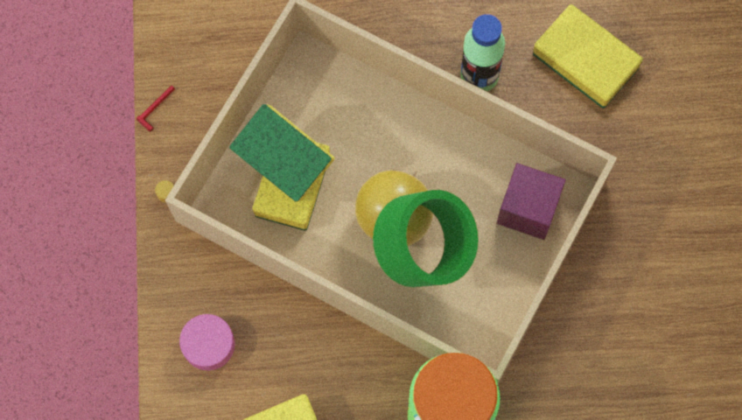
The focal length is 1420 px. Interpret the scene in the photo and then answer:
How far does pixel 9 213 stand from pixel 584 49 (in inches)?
50.40

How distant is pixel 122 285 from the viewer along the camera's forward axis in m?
2.43

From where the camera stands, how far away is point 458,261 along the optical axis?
55.51 inches

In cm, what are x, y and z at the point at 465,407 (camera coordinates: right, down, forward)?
(8.7, 18.0, 130.1)

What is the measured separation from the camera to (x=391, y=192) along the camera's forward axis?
143.0cm

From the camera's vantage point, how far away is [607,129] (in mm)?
1536

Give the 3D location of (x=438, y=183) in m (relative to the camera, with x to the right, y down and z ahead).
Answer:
(0.072, -0.028, 1.518)

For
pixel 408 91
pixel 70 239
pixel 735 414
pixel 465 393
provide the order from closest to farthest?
pixel 465 393 → pixel 735 414 → pixel 408 91 → pixel 70 239

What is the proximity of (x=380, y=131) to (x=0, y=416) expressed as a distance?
112.4cm

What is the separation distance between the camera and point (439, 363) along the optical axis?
1.31m

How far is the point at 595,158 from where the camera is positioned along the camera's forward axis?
4.795 ft

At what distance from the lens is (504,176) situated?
1.52 m

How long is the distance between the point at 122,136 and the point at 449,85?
3.755ft

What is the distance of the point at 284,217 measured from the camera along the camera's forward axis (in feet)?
4.86

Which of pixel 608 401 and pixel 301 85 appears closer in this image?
pixel 608 401

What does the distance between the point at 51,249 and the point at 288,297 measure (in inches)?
42.09

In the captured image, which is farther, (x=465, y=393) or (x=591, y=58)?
(x=591, y=58)
